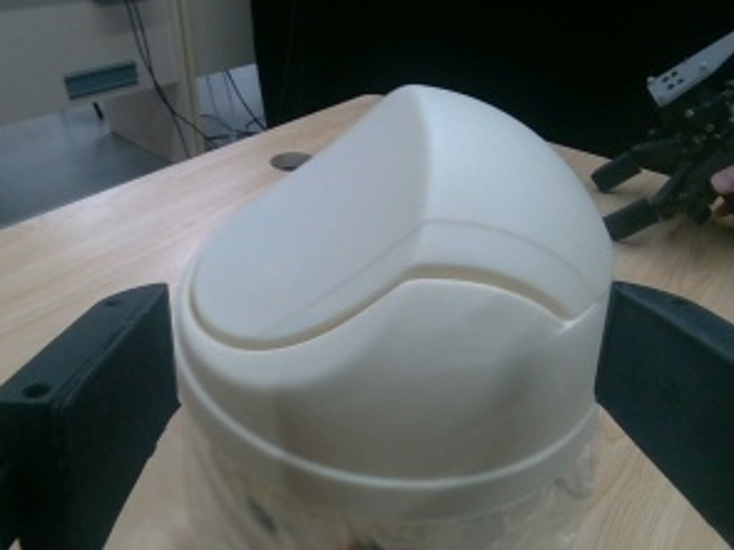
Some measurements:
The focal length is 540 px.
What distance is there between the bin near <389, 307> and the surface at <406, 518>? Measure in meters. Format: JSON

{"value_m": 0.05}

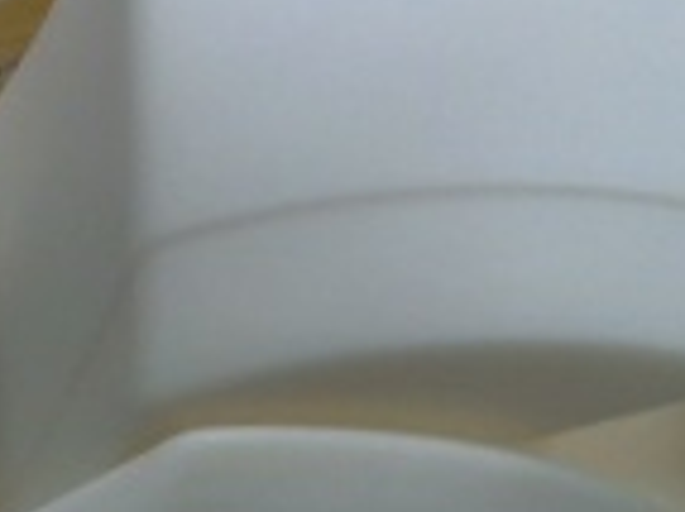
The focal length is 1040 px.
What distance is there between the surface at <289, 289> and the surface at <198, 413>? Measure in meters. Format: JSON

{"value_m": 0.01}

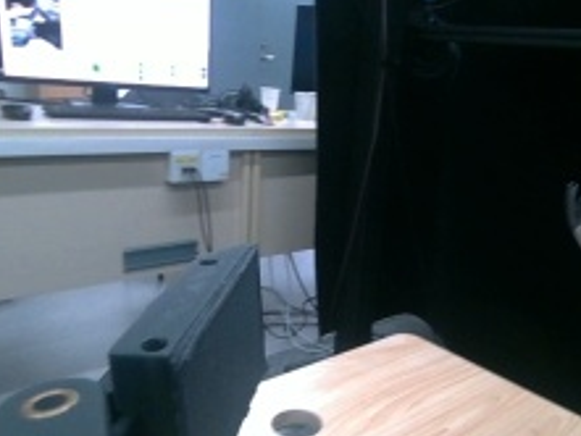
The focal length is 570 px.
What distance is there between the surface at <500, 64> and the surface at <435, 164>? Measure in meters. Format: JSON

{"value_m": 0.34}

